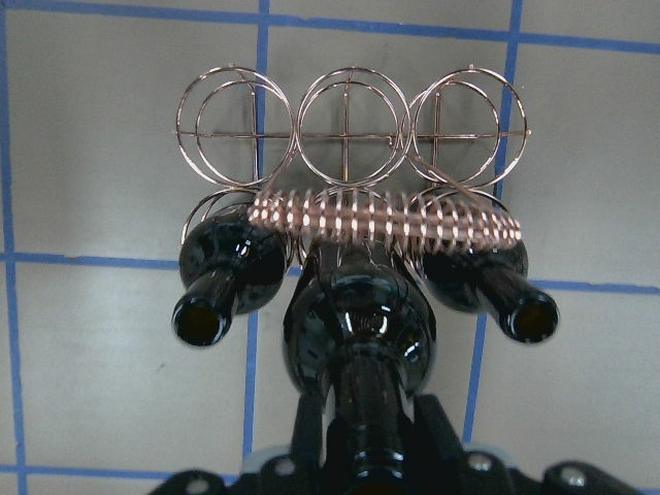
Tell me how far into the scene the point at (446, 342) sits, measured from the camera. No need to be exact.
It's 20 inches away.
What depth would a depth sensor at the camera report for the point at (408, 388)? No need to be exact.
7 inches.
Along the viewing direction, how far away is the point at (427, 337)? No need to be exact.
I'd estimate 8 inches.
